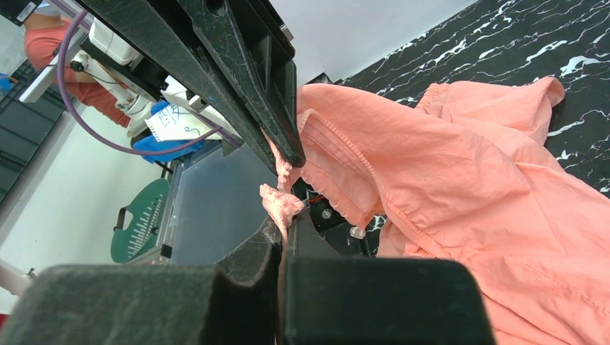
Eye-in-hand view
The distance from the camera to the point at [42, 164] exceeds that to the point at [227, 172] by 1182 mm.
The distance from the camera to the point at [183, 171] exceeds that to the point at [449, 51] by 404 mm.
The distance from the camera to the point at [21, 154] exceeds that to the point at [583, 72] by 1490 mm.
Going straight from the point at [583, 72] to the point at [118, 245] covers 1431 mm.
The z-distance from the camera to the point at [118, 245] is 1217 mm.
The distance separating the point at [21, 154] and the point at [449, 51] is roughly 2425 mm.
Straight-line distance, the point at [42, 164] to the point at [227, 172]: 1912 mm.
